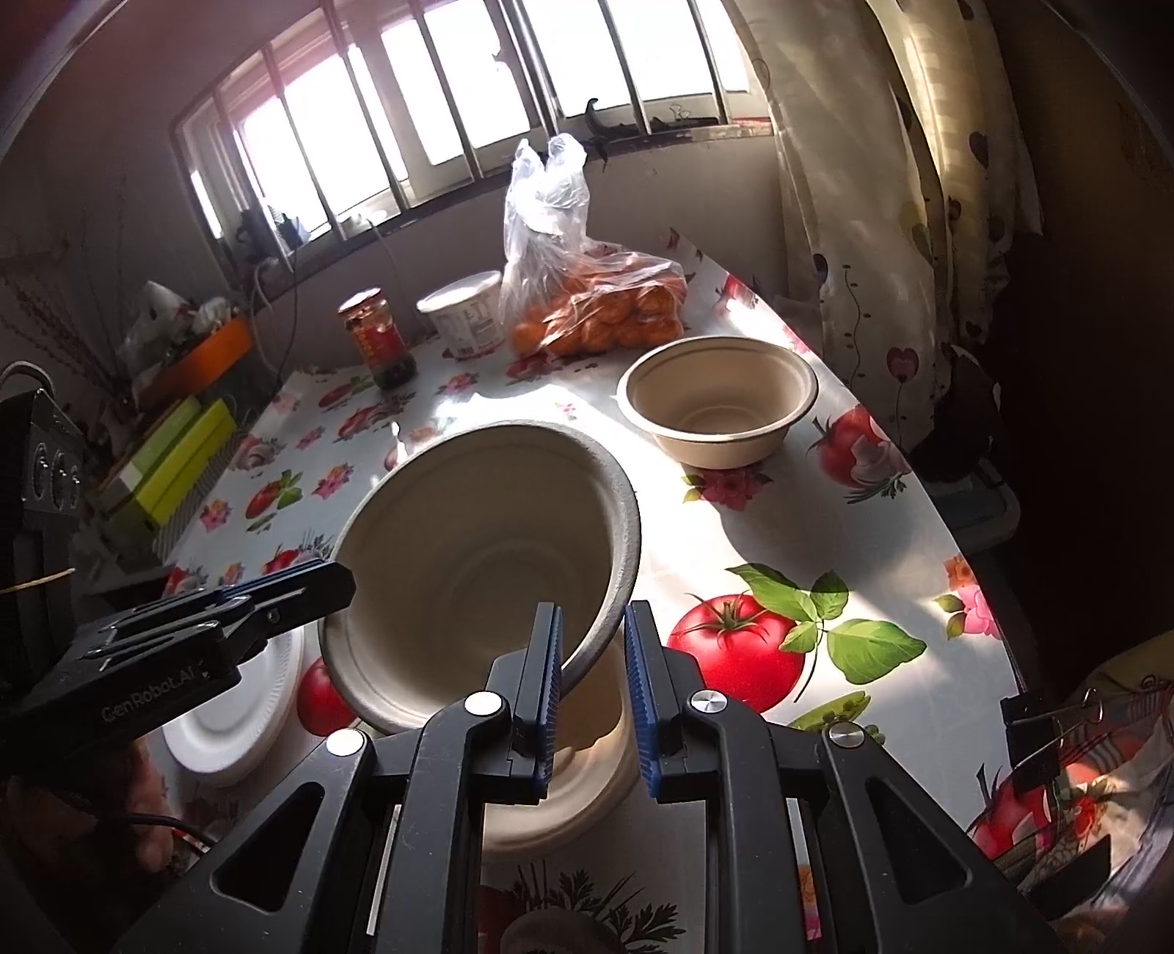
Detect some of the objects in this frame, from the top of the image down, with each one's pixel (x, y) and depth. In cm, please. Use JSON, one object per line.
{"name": "plastic bag of oranges", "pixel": [565, 293], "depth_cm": 46.3}
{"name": "glass jar", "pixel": [366, 315], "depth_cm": 50.8}

